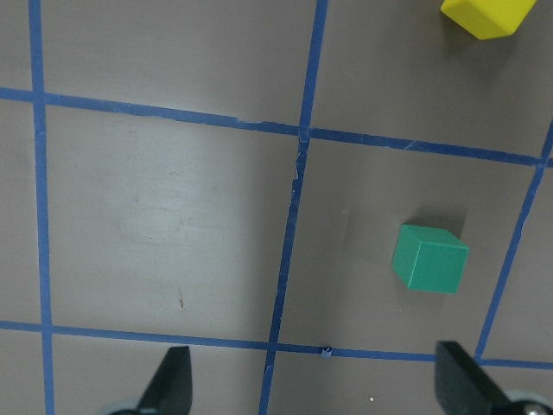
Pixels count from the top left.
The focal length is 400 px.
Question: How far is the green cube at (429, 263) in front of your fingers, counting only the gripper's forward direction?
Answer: approximately 21.2 centimetres

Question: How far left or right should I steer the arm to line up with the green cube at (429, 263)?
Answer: right by 12.5 centimetres

